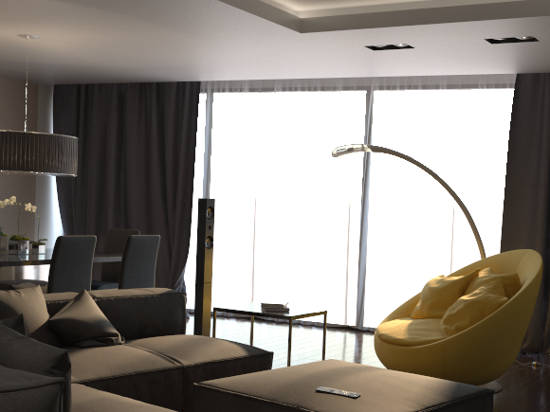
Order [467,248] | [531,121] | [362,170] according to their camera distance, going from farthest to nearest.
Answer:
[362,170] > [467,248] > [531,121]

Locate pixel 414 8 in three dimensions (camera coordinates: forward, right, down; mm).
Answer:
(5778, 971, -1367)

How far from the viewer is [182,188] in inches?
364

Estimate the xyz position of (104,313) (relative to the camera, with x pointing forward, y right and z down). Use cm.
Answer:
(495, -99, 63)

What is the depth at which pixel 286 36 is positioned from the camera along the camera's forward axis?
628 centimetres

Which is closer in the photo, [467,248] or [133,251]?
[133,251]

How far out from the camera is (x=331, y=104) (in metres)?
8.65

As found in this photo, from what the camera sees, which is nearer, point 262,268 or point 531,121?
point 531,121

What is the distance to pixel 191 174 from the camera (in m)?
9.27

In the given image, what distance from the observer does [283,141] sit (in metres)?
8.86

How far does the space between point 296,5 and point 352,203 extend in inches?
112

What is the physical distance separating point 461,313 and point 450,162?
111 inches

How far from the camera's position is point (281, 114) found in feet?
29.3

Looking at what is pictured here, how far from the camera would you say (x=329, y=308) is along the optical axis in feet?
28.2

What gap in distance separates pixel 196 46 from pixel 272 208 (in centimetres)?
247

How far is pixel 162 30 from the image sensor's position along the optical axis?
20.9 ft

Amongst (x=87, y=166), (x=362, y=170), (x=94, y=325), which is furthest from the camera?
(x=87, y=166)

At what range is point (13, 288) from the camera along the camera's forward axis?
22.2ft

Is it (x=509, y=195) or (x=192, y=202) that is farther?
(x=192, y=202)

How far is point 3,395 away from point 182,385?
1.96m

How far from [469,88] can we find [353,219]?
68.6 inches

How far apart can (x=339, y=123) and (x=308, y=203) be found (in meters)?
0.88

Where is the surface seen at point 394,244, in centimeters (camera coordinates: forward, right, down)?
(826, 120, 39)
